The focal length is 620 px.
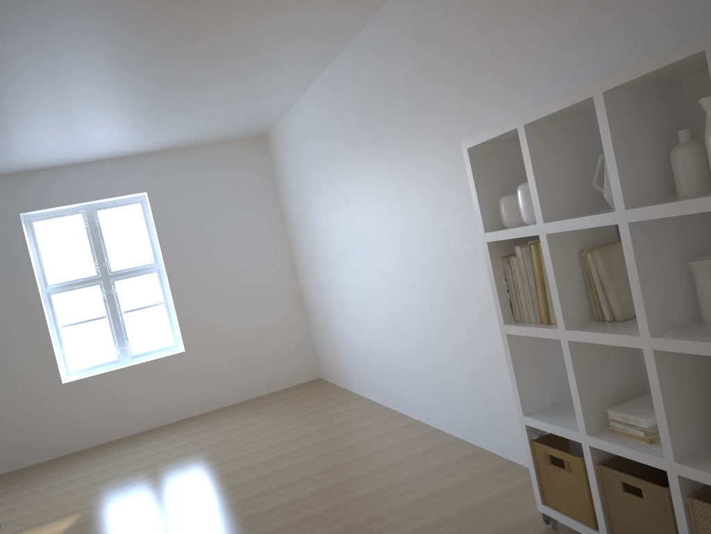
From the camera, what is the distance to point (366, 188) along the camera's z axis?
4593mm

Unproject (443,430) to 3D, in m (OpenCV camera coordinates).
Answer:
(0.62, 1.07, 4.32)

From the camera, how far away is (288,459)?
176 inches

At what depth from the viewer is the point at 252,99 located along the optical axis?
5.22m

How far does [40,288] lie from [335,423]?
11.0 ft

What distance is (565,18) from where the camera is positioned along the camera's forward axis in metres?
2.43

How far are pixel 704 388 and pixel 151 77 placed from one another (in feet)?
12.0

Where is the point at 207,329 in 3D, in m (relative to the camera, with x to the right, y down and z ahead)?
(-1.59, 0.56, 6.59)

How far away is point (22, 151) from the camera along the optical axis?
5244 mm

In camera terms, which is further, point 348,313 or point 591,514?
point 348,313

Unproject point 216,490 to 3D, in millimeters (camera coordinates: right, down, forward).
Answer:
(-939, 1441, 4154)

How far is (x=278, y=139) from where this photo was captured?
6.43m

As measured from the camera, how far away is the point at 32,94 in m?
3.92

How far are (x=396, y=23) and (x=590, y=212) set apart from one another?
193 cm

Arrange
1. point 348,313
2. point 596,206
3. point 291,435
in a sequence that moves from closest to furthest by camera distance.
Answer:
point 596,206 < point 291,435 < point 348,313

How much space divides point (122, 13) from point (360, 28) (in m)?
1.58

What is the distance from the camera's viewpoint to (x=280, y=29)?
375cm

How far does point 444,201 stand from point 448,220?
0.11 metres

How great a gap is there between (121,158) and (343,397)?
10.9 feet

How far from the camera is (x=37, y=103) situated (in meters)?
4.11

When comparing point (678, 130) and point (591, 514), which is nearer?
point (678, 130)

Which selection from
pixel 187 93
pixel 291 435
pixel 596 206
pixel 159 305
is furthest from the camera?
pixel 159 305
